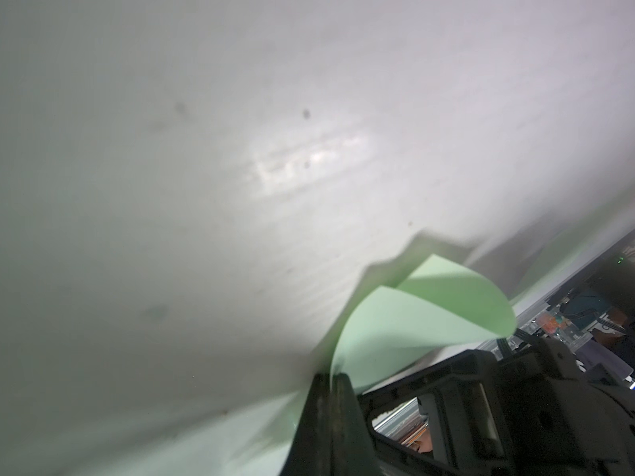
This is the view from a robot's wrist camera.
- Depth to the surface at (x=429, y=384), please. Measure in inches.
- The surface at (x=429, y=384) lies at roughly 5.8 inches from the camera.
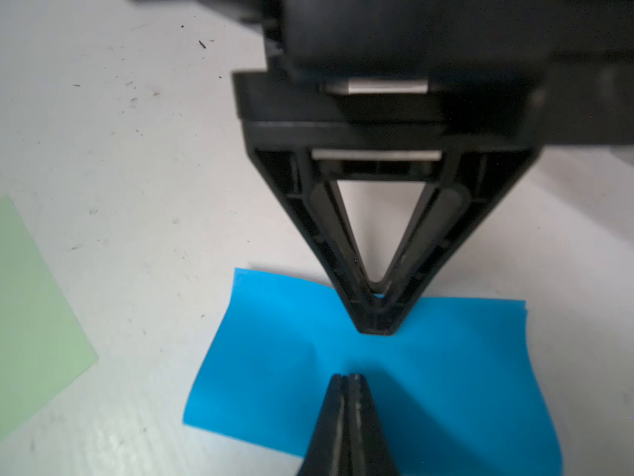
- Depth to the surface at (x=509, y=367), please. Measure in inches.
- The surface at (x=509, y=367) lies at roughly 3.7 inches from the camera.
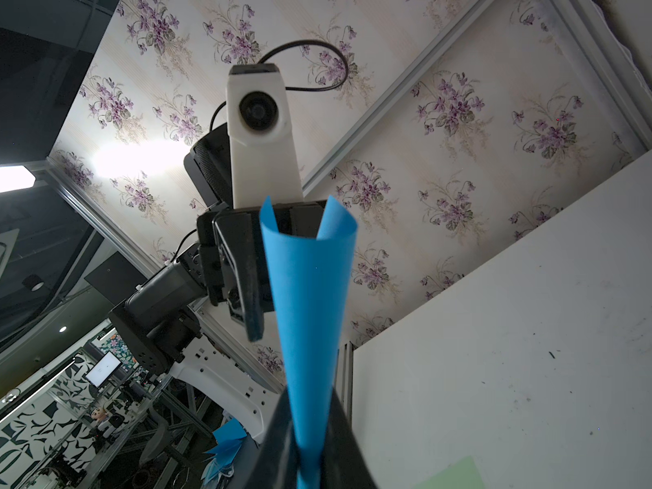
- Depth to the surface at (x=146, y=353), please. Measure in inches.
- The surface at (x=146, y=353) lies at roughly 15.9 inches from the camera.
